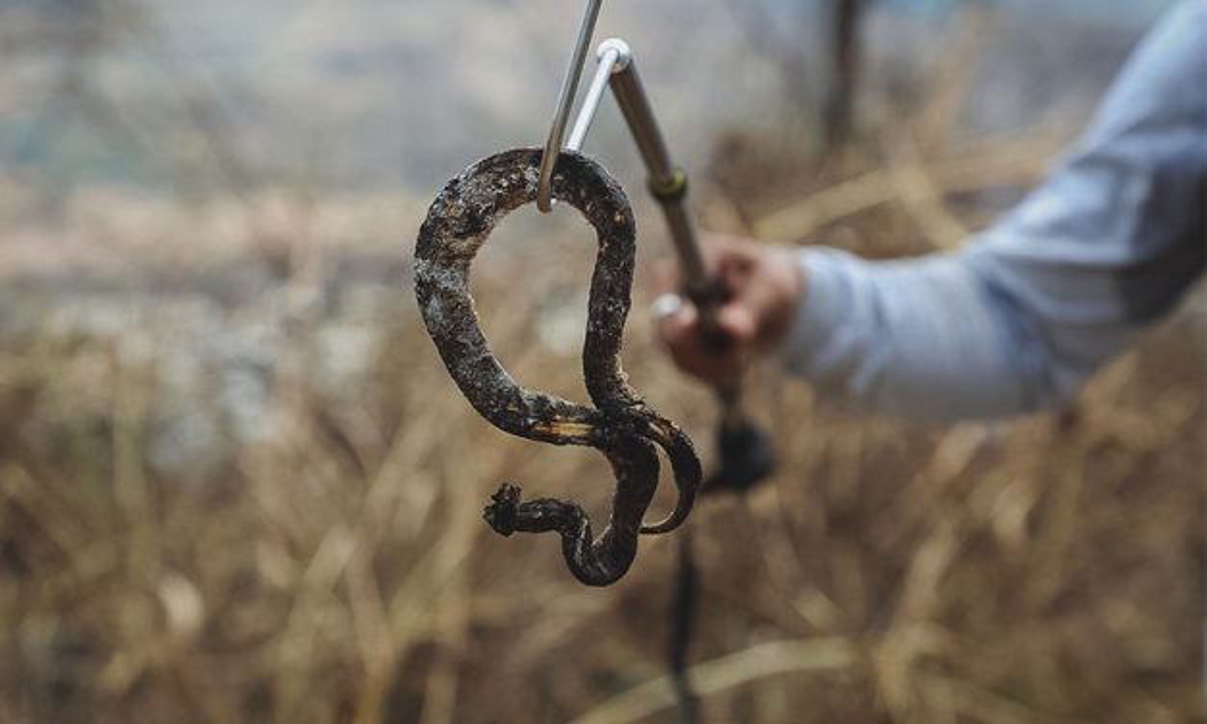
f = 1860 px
Q: camera to the snake body coil near column 603, row 368 distance pls
[mm] Leave out the unit.
A: 943
